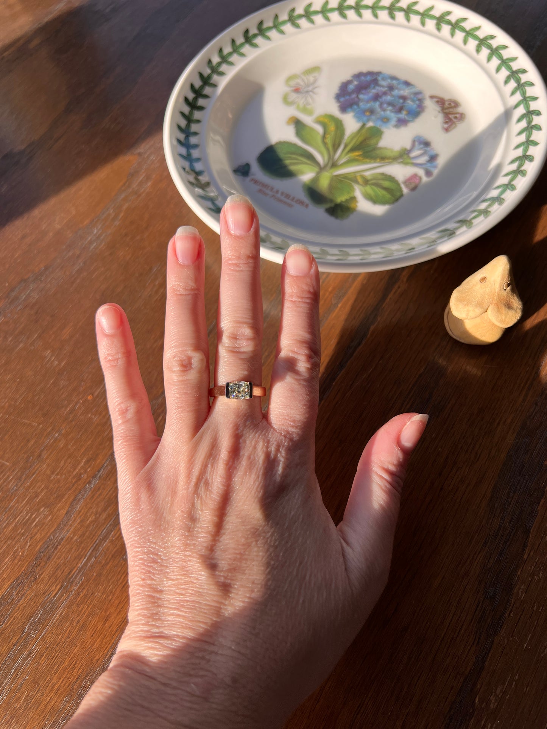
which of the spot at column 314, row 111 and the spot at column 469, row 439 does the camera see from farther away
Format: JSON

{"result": "spot at column 314, row 111"}

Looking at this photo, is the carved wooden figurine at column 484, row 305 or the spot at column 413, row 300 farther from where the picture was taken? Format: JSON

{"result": "spot at column 413, row 300"}

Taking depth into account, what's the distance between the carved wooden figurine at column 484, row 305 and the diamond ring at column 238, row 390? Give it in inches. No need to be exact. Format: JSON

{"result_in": 4}

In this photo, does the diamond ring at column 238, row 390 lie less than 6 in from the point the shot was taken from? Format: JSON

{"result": false}

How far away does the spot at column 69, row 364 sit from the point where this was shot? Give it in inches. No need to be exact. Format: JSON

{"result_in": 11}

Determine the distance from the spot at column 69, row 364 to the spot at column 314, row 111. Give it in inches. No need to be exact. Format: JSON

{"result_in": 7}

